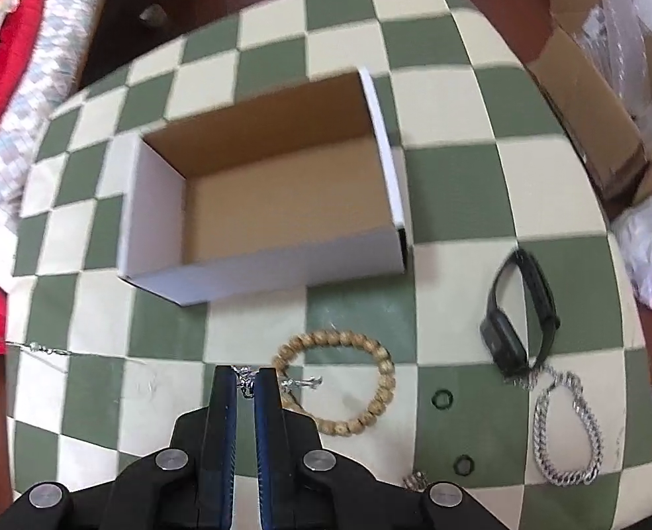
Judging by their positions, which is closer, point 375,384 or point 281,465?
point 281,465

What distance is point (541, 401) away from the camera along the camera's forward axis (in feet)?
0.721

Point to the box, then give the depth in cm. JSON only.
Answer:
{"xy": [280, 196], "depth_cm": 30.6}

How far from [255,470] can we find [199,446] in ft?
0.648

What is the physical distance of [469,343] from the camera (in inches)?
9.56

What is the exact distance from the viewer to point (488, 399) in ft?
0.751

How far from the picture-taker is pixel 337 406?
9.78 inches

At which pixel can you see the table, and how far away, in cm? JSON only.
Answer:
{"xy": [479, 103], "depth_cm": 29.3}

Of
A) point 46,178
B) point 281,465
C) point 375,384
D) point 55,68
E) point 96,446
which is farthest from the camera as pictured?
point 55,68

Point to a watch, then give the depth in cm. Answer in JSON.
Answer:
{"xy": [519, 315], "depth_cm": 24.0}

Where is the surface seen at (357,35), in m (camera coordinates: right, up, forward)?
(0.039, 0.217, 0.346)

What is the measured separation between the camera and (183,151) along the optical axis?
0.981 ft

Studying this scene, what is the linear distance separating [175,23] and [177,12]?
70 mm

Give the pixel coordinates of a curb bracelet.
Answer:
(568, 434)

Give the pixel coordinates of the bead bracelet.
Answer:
(337, 388)

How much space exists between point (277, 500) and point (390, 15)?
16.06 inches

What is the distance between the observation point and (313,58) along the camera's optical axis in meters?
0.348

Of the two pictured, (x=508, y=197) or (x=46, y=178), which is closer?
(x=508, y=197)

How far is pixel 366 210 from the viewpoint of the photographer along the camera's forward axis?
0.938ft

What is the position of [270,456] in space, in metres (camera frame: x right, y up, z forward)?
(-0.010, -0.038, 0.075)

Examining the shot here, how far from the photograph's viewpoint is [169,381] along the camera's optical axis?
0.916 ft

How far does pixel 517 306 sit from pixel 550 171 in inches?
4.09
